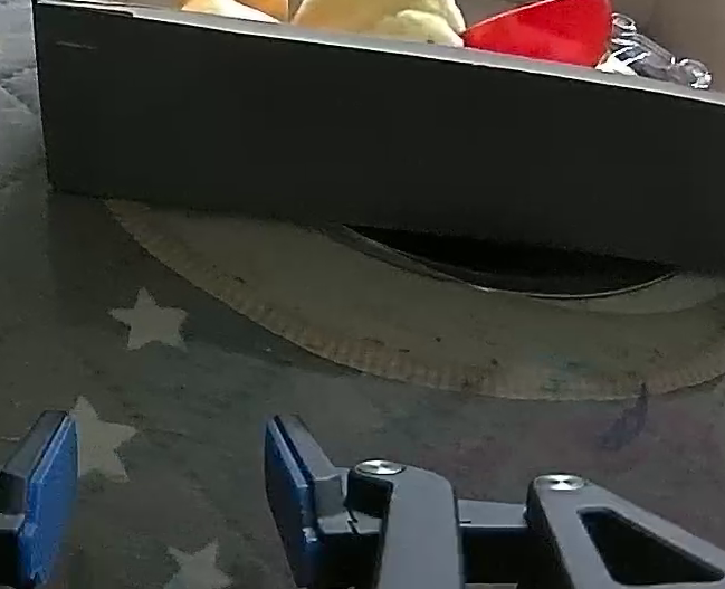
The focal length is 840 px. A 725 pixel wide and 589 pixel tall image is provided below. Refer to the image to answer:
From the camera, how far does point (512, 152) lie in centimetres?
23.5

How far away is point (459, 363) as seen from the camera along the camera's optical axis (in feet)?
0.753

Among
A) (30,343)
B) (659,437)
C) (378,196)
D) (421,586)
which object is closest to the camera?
(421,586)

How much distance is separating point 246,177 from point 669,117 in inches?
4.99

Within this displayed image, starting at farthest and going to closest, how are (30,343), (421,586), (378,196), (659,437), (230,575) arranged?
1. (378,196)
2. (659,437)
3. (30,343)
4. (230,575)
5. (421,586)

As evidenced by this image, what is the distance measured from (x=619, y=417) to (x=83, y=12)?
0.600 ft

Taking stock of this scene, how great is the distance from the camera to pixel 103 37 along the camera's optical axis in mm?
202

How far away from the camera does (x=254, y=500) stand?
7.43 inches

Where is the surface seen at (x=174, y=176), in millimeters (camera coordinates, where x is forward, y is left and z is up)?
(239, 55, 35)

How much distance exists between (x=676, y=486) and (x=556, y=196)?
93mm

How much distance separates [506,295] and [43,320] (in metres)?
0.136

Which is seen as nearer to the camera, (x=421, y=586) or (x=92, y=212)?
(x=421, y=586)

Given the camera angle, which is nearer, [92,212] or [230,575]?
[230,575]

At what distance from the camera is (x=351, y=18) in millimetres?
268

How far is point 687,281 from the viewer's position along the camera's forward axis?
0.276 meters

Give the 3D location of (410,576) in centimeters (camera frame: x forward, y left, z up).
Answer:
(8.1, -0.6, -2.8)

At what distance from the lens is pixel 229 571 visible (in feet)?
0.573

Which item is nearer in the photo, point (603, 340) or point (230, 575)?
point (230, 575)

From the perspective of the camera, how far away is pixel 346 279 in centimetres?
24.4

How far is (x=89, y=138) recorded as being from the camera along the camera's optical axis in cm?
22.7

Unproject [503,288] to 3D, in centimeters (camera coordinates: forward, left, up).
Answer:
(25.4, -4.4, 0.1)

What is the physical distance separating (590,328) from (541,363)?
1.00 inches

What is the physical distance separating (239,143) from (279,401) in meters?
0.074
